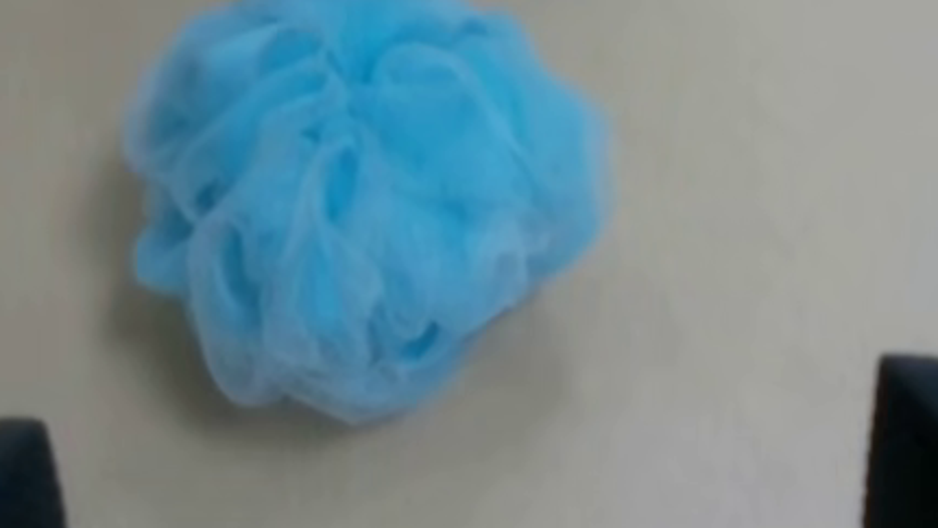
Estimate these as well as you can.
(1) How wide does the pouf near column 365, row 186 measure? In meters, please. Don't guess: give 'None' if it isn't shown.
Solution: 0.125 m
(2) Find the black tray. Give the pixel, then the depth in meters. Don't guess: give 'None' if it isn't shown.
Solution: None
